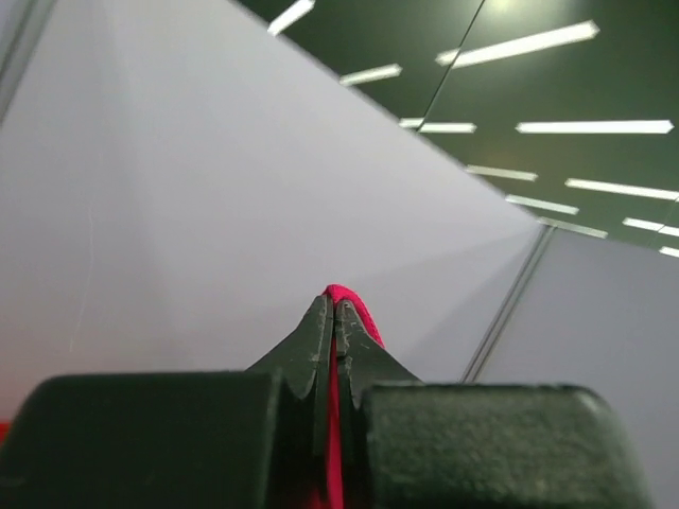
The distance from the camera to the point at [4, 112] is 0.620 m.
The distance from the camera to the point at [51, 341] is 0.741 m.
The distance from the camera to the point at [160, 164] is 0.730 m.
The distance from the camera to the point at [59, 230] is 0.696 m.
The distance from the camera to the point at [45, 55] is 0.624 m.
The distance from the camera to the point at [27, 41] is 0.608 m.
